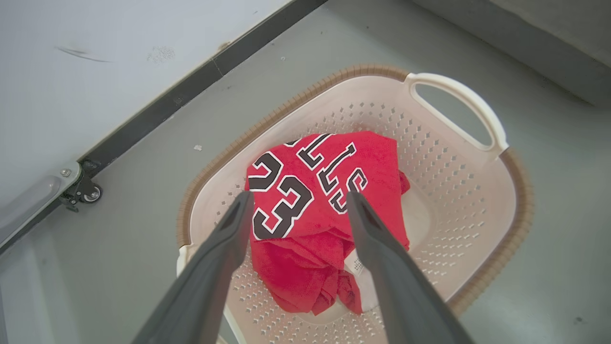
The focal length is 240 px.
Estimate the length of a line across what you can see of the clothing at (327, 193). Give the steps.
Real span ≈ 19.7 cm
Edge pixels: (324, 133), (334, 302)
Span in the image = √((334 − 324)² + (302 − 133)²) = 169 px
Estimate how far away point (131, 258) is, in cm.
38.9
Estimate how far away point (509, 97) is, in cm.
38.2
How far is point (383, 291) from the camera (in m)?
0.07
